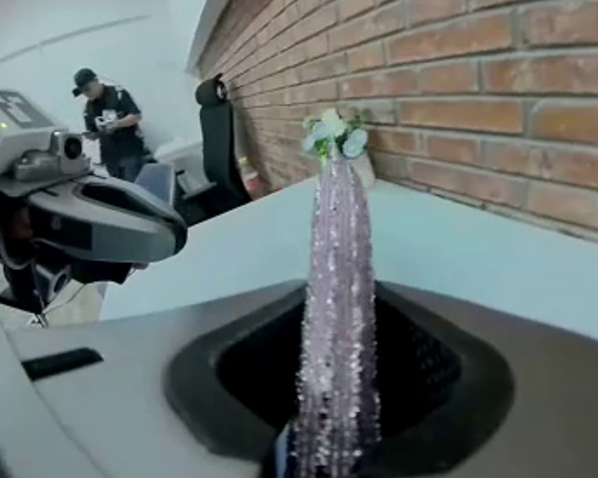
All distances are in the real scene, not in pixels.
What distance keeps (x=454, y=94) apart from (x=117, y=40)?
2969 mm

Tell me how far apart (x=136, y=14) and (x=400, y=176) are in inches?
114.71

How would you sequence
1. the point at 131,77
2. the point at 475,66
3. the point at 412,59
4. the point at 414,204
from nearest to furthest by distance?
the point at 475,66
the point at 412,59
the point at 414,204
the point at 131,77

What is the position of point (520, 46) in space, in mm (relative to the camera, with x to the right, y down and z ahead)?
(263, -212, 186)

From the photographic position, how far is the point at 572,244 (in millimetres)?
238

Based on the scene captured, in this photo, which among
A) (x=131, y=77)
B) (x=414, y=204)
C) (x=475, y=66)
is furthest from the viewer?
(x=131, y=77)

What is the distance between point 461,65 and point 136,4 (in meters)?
3.016

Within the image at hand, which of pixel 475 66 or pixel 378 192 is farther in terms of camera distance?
pixel 378 192

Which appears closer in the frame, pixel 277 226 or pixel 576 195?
pixel 576 195

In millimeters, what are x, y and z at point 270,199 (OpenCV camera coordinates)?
(-69, -92, 627)

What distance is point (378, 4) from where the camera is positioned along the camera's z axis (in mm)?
322

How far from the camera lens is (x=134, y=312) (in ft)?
1.283

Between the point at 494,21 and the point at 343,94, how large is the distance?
378 mm

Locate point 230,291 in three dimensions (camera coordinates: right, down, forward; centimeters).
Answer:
(-9.6, 7.5, 38.8)

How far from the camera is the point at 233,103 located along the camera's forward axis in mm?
1455

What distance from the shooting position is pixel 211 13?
0.894 metres

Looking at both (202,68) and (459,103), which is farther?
(202,68)

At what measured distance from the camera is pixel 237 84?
1.239 m

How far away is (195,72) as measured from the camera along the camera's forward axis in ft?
7.202

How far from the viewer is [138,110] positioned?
2.080 m

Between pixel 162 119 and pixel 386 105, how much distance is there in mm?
2514

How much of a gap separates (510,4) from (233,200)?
52.32 inches

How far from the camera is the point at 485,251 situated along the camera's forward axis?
11.70 inches
